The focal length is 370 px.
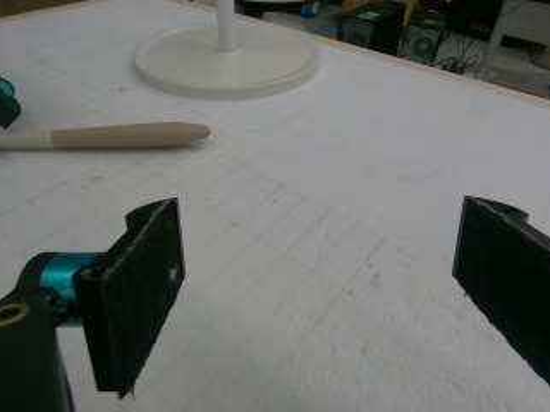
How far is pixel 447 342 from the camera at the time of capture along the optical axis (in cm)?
17.4

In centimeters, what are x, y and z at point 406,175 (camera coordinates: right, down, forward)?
(9.5, -2.2, 27.0)

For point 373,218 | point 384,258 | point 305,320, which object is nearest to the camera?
point 305,320

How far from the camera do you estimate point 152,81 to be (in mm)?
369

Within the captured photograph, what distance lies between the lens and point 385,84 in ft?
1.26

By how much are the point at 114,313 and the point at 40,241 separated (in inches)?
7.41

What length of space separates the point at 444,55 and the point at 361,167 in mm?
2104

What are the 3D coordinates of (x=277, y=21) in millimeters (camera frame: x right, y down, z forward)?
(18, -1280, 2577)

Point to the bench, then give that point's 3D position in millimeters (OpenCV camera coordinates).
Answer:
(397, 155), at (96, -39, 290)

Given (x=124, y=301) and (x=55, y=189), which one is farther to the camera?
(x=55, y=189)

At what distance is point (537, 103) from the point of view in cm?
36.1

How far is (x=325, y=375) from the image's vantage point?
16.2 cm

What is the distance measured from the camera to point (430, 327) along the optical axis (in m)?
0.18

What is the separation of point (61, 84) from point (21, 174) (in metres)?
0.15

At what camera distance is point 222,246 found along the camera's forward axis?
217mm

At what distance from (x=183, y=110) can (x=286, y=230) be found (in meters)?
0.17

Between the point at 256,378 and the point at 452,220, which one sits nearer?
the point at 256,378

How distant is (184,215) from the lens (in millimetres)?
236
